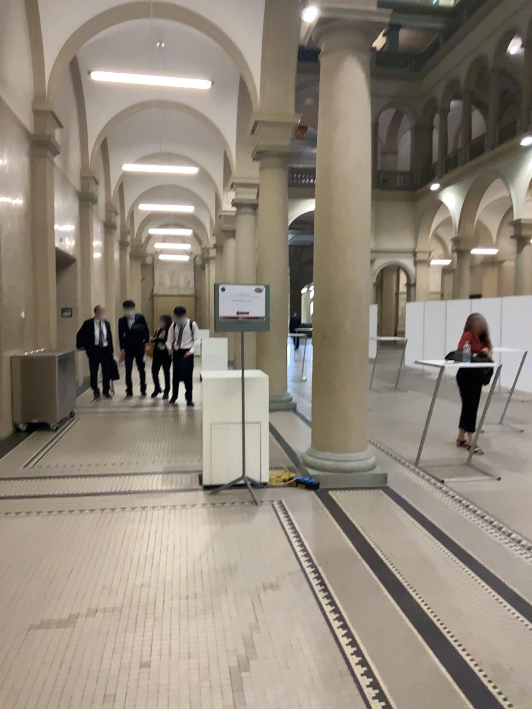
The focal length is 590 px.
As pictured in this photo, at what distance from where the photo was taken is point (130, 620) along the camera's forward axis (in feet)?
9.77

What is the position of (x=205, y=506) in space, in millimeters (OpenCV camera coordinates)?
(-491, 1313, 4832)

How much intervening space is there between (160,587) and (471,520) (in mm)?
2441

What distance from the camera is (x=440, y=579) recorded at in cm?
344

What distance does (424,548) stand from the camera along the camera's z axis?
3918 millimetres

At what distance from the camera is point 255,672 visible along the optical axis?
8.16 ft

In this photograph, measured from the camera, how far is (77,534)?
4.09 m

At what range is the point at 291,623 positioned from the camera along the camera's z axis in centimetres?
295

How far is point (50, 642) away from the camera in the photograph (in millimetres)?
2764

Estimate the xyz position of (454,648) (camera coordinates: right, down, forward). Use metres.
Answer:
(0.88, 1.40, 2.74)

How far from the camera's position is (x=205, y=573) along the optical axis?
138 inches

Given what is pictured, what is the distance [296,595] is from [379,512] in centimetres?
156

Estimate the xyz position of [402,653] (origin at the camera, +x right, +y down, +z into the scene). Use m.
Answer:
(0.63, 1.41, 2.70)

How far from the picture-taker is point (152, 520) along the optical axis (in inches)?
175
